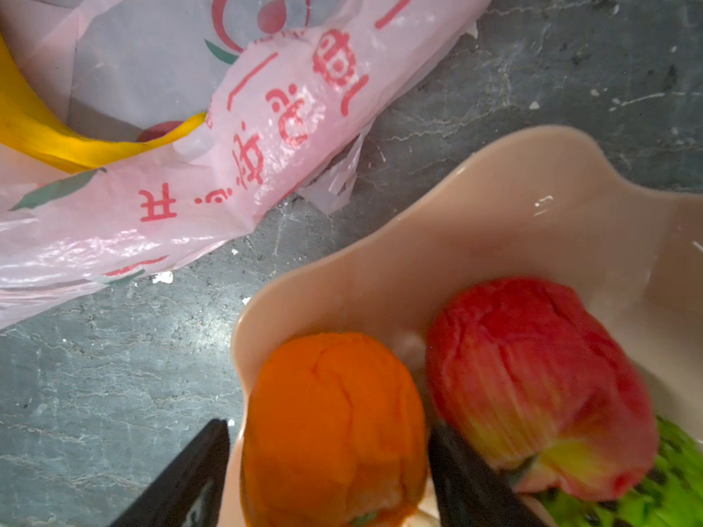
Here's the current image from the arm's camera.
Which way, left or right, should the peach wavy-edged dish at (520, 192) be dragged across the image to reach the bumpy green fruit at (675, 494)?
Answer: right
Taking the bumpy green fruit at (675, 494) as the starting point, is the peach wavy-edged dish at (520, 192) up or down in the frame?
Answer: up
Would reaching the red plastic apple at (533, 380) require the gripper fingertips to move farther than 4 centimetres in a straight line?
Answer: yes
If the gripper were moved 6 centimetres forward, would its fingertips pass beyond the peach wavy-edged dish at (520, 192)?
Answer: yes
